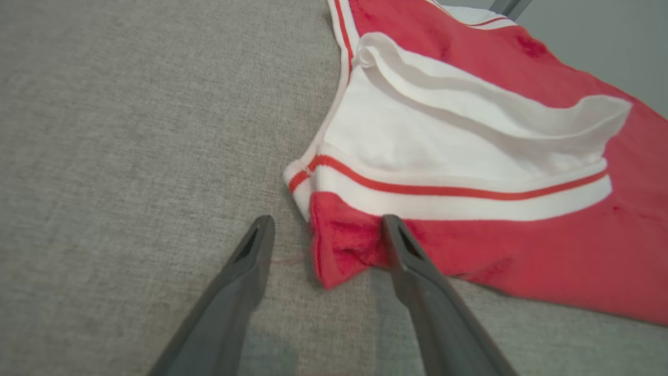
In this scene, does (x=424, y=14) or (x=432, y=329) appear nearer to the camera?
(x=432, y=329)

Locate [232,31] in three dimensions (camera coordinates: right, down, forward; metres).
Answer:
(-0.056, -0.086, 0.148)

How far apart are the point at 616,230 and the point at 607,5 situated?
0.601m

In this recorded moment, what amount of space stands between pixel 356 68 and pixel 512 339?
0.446 feet

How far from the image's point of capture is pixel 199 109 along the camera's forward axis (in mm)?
117

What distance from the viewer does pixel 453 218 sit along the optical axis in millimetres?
109

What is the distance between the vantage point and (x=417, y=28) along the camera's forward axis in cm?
18.2

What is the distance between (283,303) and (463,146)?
0.330 ft

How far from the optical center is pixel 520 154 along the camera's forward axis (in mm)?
133

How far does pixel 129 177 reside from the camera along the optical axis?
0.096 metres

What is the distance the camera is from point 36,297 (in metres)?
0.074

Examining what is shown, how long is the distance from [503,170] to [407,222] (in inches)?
2.31

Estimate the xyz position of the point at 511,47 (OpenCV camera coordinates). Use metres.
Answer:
(0.144, -0.114, 0.218)

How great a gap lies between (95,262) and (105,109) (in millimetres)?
62

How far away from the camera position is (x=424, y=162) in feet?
0.376

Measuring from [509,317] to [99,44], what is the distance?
0.213 m

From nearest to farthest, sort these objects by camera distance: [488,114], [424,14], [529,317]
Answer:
[529,317] < [488,114] < [424,14]

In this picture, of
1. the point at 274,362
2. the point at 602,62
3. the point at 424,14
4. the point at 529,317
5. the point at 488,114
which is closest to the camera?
the point at 274,362

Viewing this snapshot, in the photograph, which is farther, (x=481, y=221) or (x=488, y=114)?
(x=488, y=114)

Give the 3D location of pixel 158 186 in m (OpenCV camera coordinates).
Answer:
(-0.062, 0.000, 0.097)

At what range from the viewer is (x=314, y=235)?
98mm

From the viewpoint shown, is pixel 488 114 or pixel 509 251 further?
pixel 488 114

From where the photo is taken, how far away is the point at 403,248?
0.085 m
